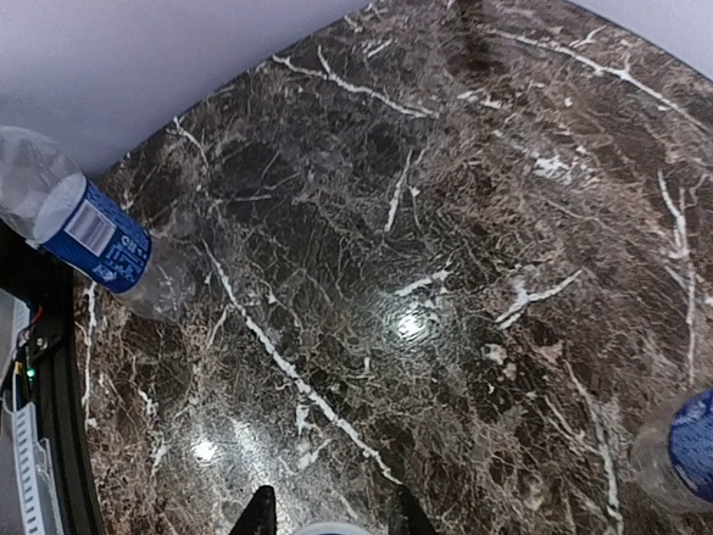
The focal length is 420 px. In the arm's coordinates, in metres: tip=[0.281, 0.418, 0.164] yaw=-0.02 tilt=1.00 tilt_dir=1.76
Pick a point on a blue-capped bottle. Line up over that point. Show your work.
Blue-capped bottle: pixel (32, 185)
Spot straight below the gripper: (412, 503)
Gap right in the picture ≈ -0.183 m
Gap up in the picture ≈ 0.153 m
Picture right, in the arm's axes = (cos(yaw), sin(yaw)) = (cos(-0.02), sin(-0.02)) = (1.000, -0.020)
Picture up, in the arm's axes = (-sin(yaw), cos(yaw)) = (0.020, 1.000)
Move = gap right × picture right + gap up × picture up = -0.183 × (1.000, -0.020) + 0.153 × (0.020, 1.000) = (-0.180, 0.157) m
New position = tip + move = (0.281, 0.418) + (-0.180, 0.157) = (0.101, 0.575) m
Distance to move = √((-0.180)² + 0.157²) = 0.239 m
Lined up before the move (within 0.02 m)? 0.239 ≥ 0.02, so no
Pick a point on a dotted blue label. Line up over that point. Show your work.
Dotted blue label: pixel (100, 240)
Spot straight below the gripper: (412, 503)
Gap right in the picture ≈ -0.178 m
Gap up in the picture ≈ 0.152 m
Picture right, in the arm's axes = (cos(yaw), sin(yaw)) = (cos(-0.02), sin(-0.02)) = (1.000, -0.020)
Picture up, in the arm's axes = (-sin(yaw), cos(yaw)) = (0.020, 1.000)
Move = gap right × picture right + gap up × picture up = -0.178 × (1.000, -0.020) + 0.152 × (0.020, 1.000) = (-0.175, 0.156) m
New position = tip + move = (0.281, 0.418) + (-0.175, 0.156) = (0.106, 0.574) m
Distance to move = √((-0.175)² + 0.156²) = 0.234 m
Lined up before the move (within 0.02 m)? 0.234 ≥ 0.02, so no
